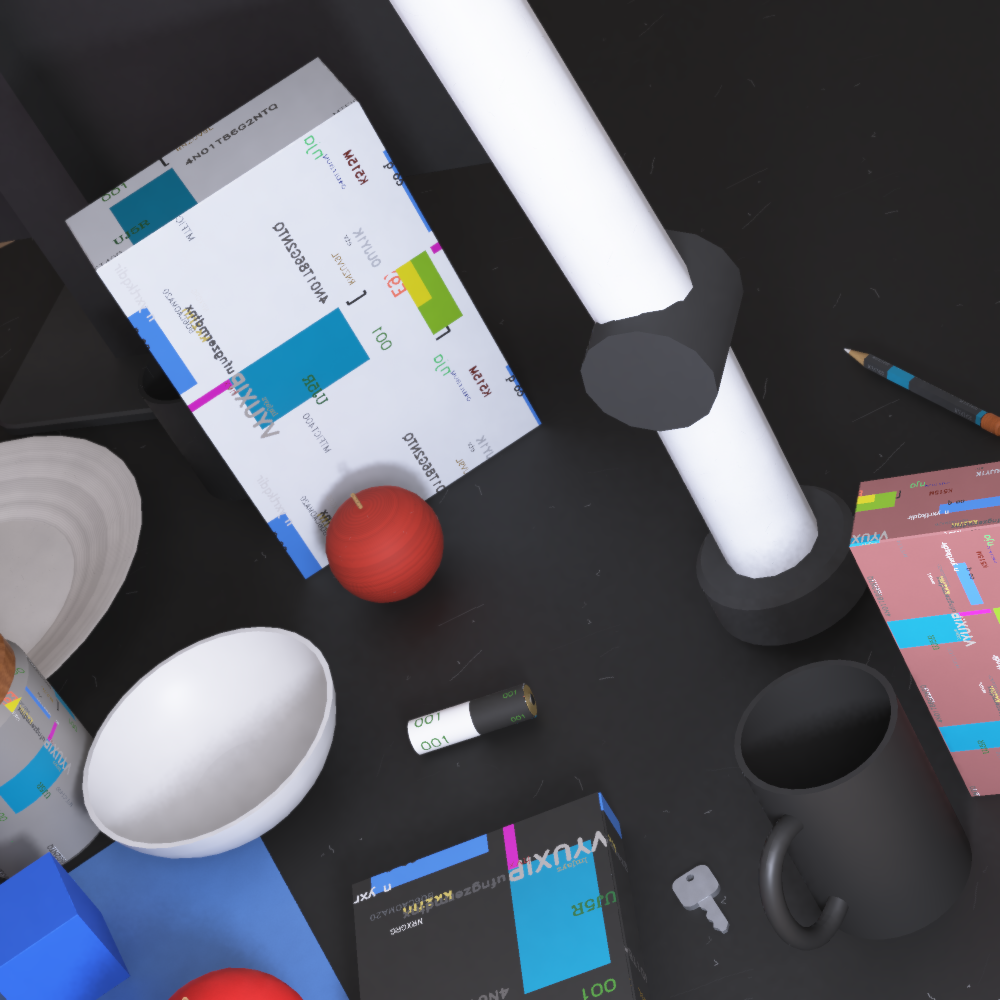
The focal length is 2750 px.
### Distance of the spot at pixel (949, 384) relative to the key @ (701, 894) in cm? Digits only.
33

### Judging from the image, how far is the pencil @ (928, 391) from the bowl @ (213, 744) in cm? Digits only.
43

### Report the point-to-point distance between the spot at pixel (715, 672) and the box @ (305, 310). Report lengths in cm. Digits only.
30

